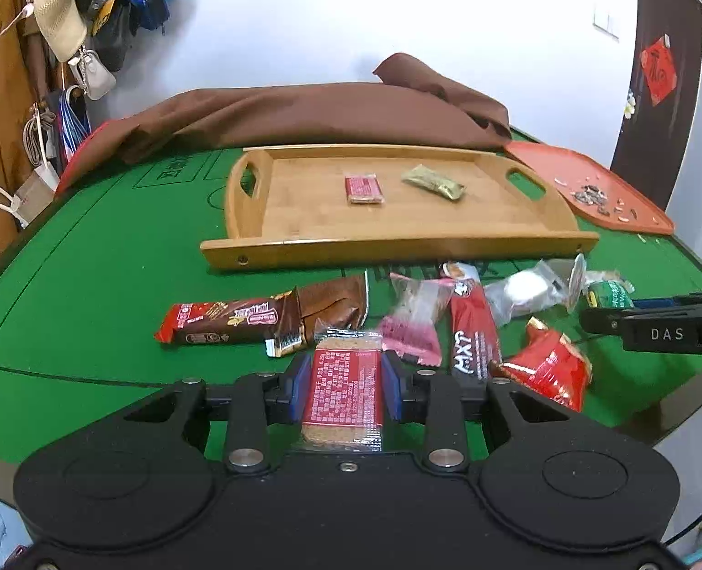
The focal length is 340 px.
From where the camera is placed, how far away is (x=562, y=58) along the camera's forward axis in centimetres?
90.0

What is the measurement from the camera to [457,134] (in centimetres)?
57.3

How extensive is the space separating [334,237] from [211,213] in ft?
0.544

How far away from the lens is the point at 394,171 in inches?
16.40

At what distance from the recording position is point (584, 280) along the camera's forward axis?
0.249 m

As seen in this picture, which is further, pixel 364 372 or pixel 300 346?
pixel 300 346

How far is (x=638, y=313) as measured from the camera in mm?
147

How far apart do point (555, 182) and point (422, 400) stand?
54.4 centimetres

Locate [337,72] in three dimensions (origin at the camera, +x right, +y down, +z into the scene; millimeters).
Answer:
(-40, -666, 922)

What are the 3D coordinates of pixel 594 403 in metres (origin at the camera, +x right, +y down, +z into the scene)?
(0.159, 0.078, 0.171)

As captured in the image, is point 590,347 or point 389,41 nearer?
point 590,347

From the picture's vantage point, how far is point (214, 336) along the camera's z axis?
197 millimetres

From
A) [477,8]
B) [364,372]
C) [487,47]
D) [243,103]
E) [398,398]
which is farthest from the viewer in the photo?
[487,47]

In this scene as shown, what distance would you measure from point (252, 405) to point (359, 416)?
4.7cm

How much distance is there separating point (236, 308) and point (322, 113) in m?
0.441

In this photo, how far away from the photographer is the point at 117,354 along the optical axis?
7.34 inches

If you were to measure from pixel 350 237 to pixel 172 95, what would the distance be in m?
1.026

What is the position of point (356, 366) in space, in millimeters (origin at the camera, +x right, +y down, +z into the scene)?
(2, 33, 138)

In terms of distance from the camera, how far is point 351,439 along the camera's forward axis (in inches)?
4.31

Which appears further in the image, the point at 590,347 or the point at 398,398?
the point at 590,347

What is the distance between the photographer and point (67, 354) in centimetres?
17.9

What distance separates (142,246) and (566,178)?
647 millimetres

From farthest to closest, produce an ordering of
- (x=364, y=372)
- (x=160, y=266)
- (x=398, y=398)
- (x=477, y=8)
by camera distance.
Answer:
(x=477, y=8) → (x=160, y=266) → (x=364, y=372) → (x=398, y=398)
